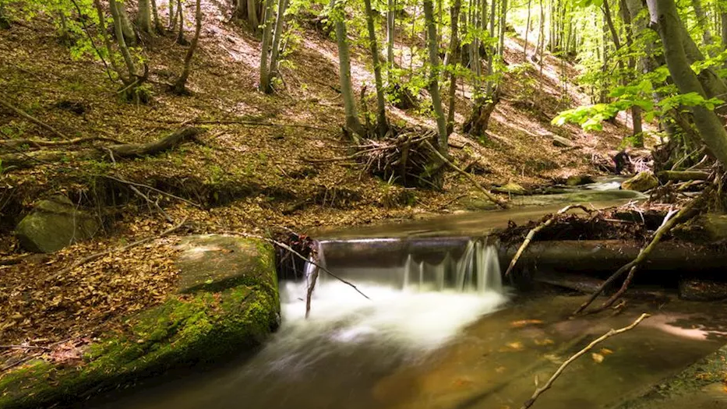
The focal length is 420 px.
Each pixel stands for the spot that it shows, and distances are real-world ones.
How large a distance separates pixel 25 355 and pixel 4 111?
6.54 metres

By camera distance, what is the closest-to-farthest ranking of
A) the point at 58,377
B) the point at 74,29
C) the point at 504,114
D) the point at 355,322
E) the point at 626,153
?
the point at 58,377
the point at 355,322
the point at 74,29
the point at 626,153
the point at 504,114

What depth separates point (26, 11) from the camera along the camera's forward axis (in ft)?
40.4

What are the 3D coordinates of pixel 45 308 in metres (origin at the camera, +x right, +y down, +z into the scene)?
(-3.18, 1.05, 4.36)

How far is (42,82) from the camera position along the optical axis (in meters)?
10.0

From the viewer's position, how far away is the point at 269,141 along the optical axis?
11.2 metres

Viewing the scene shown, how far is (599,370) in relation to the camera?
3.51 m

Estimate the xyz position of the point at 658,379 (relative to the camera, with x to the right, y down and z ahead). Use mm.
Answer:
(2437, 1446, 3235)

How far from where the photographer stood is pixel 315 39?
21.7 meters

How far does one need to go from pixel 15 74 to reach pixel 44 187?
560 cm

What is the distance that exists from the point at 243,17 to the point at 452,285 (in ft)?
56.5

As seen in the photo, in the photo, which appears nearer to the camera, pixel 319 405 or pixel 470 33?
pixel 319 405

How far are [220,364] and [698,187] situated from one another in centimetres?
726

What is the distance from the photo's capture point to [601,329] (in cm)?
438

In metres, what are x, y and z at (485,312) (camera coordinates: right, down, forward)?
(1.67, 1.46, 5.51)

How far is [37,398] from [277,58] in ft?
44.3

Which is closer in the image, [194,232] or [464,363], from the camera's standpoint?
[464,363]

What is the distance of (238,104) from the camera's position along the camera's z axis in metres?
13.1

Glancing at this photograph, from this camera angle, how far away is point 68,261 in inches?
215

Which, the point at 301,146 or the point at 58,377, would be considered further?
the point at 301,146

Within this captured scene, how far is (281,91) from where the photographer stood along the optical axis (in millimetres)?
15116

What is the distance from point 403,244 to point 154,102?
8.20 metres

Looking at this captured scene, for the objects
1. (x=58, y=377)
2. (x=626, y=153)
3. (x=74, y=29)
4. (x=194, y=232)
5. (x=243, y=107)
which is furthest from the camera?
(x=626, y=153)
